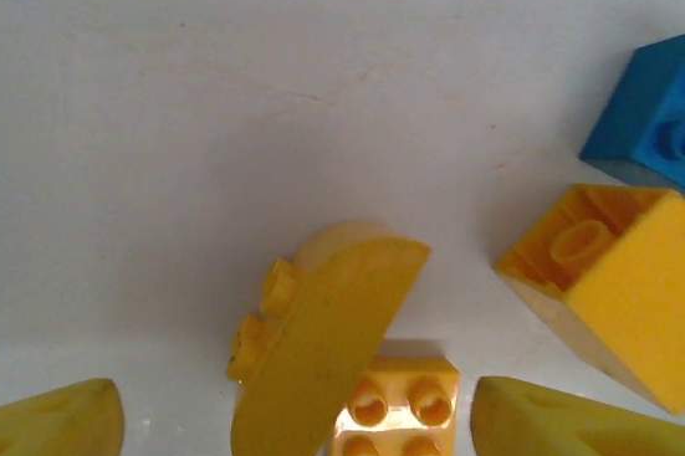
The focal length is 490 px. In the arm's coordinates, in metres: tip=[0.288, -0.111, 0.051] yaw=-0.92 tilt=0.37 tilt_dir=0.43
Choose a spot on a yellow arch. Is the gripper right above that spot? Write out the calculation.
Yellow arch: at (318, 359)
Going straight down, the gripper lands at: (294, 395)
Offset right in the picture: about 0.005 m
Offset up in the picture: about 0.007 m
Picture right, in the arm's axes = (cos(yaw), sin(yaw)) = (cos(-0.92), sin(-0.92)) = (0.606, -0.796)
Picture up, in the arm's axes = (-sin(yaw), cos(yaw)) = (0.796, 0.606)
Move = offset right * picture right + offset up * picture up = 0.005 * (0.606, -0.796) + 0.007 * (0.796, 0.606) = (0.009, 0.000) m
Goal = tip + move = (0.288, -0.111) + (0.009, 0.000) = (0.297, -0.111) m
Length of the move = sqrt(0.009^2 + 0.000^2) = 0.009 m
Lined up (within 0.02 m)? 0.009 < 0.02, so yes
